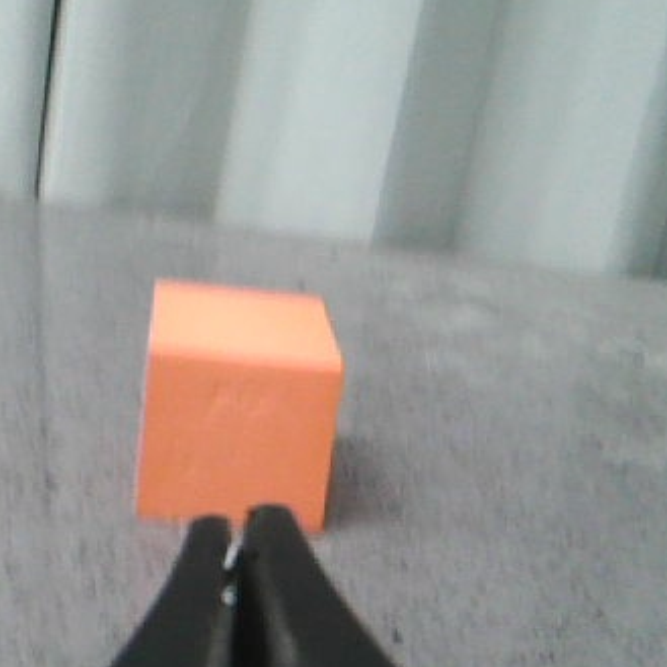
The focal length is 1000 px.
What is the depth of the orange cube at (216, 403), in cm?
31.1
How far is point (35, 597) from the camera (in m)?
0.28
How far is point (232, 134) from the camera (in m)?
0.68
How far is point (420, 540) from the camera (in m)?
0.33
